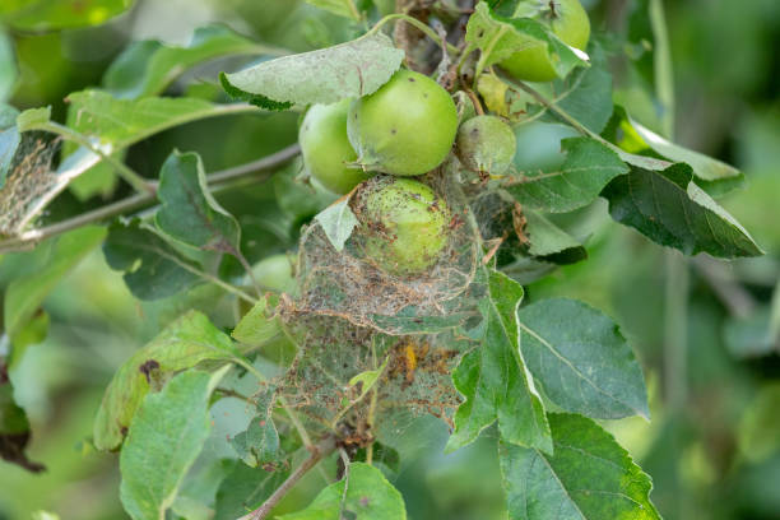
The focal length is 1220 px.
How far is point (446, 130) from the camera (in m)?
0.395
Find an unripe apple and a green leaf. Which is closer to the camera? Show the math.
Unripe apple: pixel (403, 125), depth ~ 38.7 cm
Green leaf: pixel (137, 115), depth ~ 50.1 cm
Depths: 38.7 < 50.1
Closer to the camera: unripe apple
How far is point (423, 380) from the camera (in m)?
0.432
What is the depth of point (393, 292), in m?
0.420
